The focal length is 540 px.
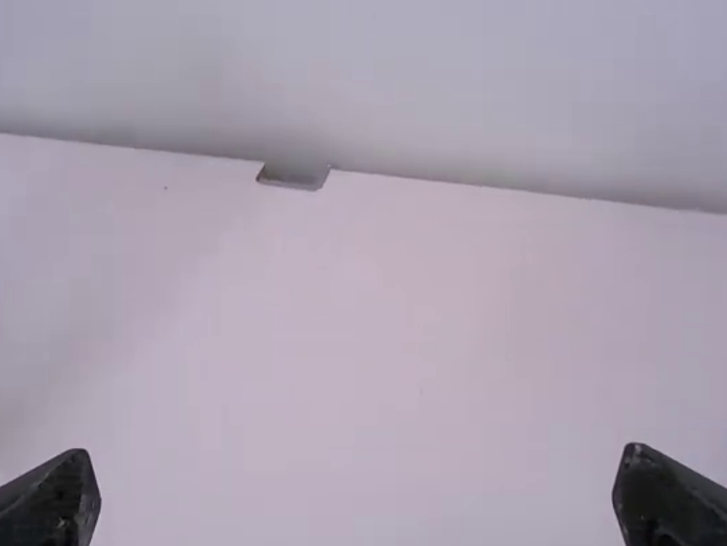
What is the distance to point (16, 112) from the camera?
1.947 ft

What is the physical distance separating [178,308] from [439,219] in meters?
0.217

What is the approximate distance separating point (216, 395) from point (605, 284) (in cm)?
28.0

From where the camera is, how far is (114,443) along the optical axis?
330 mm

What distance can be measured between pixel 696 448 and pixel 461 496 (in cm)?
13.5

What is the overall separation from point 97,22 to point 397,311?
0.378m

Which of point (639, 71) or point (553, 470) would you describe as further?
point (639, 71)

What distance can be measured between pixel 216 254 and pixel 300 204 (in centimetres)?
8.6

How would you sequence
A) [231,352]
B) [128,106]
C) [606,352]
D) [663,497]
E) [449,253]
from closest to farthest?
1. [663,497]
2. [606,352]
3. [231,352]
4. [449,253]
5. [128,106]

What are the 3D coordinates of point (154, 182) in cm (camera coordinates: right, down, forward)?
(-20.0, -8.6, 50.6)

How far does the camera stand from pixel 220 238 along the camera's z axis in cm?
44.6

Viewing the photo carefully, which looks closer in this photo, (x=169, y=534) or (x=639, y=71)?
(x=169, y=534)

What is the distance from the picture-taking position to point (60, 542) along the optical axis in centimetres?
8.2

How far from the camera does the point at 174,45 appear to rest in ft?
1.545

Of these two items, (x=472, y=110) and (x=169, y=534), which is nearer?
(x=169, y=534)

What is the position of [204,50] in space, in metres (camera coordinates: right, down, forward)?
(-0.140, -0.195, 0.467)

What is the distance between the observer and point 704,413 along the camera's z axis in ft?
1.022

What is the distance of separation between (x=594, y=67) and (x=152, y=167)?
0.399 m

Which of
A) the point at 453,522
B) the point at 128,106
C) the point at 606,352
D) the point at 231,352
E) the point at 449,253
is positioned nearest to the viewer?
the point at 453,522

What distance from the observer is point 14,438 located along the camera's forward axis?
0.337m

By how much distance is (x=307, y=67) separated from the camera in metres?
0.452

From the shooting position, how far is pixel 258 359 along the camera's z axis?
363 millimetres

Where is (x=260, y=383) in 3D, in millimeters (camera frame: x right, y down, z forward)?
(-68, 73, 350)
